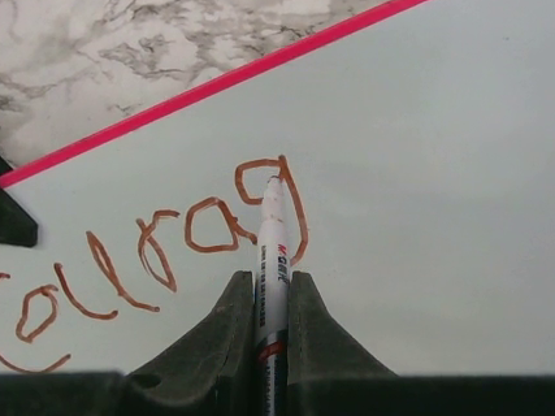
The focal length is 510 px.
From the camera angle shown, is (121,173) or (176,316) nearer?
(121,173)

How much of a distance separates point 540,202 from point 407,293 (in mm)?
72

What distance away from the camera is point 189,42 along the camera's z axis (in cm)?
45.7

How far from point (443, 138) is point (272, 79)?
0.077 meters

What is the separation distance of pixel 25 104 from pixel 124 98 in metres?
0.105

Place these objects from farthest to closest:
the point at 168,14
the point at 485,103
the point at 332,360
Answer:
the point at 168,14, the point at 485,103, the point at 332,360

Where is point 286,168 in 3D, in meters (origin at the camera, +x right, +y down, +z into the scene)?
(0.004, -0.018, 0.228)

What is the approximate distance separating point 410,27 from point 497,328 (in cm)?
14.7

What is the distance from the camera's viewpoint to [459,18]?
20.0cm

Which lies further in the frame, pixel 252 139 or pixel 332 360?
pixel 252 139

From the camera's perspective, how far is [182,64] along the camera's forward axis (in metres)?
0.454

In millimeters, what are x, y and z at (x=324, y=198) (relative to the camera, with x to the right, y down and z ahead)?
(21, -4, 231)

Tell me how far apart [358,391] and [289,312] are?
7.4cm

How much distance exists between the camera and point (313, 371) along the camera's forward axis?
7.7 centimetres

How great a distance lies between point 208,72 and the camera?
1.460 feet

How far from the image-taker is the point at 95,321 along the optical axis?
26.7 cm

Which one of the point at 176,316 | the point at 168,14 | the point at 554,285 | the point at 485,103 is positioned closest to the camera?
the point at 485,103

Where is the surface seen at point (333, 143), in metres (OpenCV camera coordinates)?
(0.024, -0.028, 0.222)

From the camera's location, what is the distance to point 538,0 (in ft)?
0.636

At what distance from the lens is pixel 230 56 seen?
44.3 cm

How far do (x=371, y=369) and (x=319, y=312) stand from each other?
30 millimetres

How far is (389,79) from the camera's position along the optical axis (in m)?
0.211
